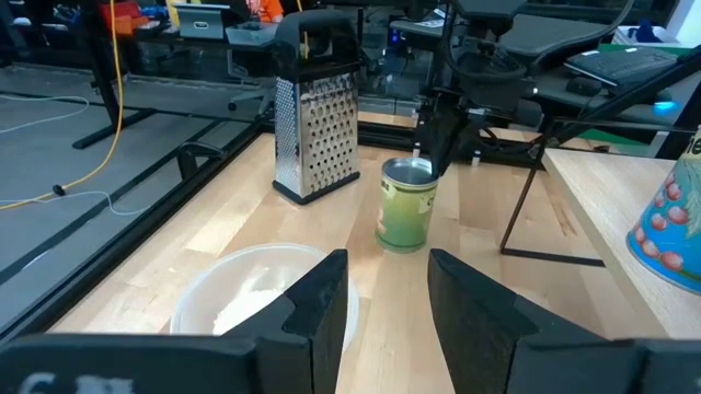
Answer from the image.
(1) Gripper needs to face the grater seen at (315,112). What's the shift across and up/down?
a: 6.2 centimeters to the left, 0.6 centimeters up b: 6.2 centimeters to the right, 0.6 centimeters up
Solution: a
(2) Estimate the distance from the fingertips to the green-labelled can seen at (405,205).
a: 47.0 centimeters b: 29.0 centimeters
Solution: b
(3) How far forward, along the gripper's axis, is the grater seen at (315,112) from the tips of the jaws?
a: 38.2 centimeters b: 20.9 centimeters
Solution: a
